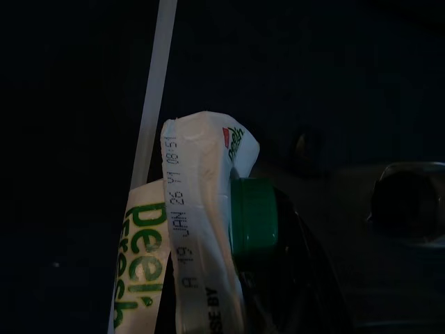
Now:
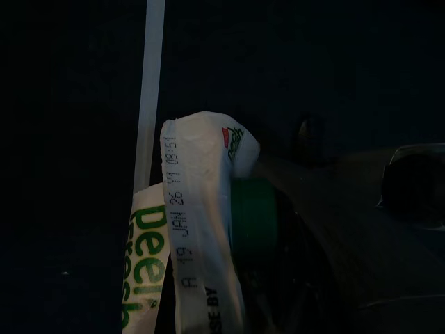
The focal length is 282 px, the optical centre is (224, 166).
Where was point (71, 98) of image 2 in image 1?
[78, 96]
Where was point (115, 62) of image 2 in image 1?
[123, 65]
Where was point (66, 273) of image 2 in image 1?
[57, 265]
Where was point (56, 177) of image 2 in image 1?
[57, 171]
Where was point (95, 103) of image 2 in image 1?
[101, 102]
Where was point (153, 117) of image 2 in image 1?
[155, 120]
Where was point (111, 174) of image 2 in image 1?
[111, 172]
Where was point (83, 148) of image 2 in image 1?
[86, 145]
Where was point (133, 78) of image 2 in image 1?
[140, 81]
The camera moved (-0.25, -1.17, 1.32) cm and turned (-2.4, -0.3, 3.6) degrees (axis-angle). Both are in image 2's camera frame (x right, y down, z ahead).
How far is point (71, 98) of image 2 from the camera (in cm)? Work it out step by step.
Match in image 1: (78, 96)
Lens distortion: small
With the camera's turn undone = (78, 96) rotated by (2.4, 0.3, -3.6) degrees = (74, 93)
Disparity in y = 93 - 98 = -5 px, too small to triangulate
Depth: about 51.4 cm
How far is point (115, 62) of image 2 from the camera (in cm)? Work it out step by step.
Match in image 1: (123, 65)
Lens distortion: small
With the camera's turn undone = (123, 65) rotated by (2.4, 0.3, -3.6) degrees = (117, 58)
Disparity in y = 58 - 62 = -4 px, too small to triangulate
Depth: about 52.7 cm
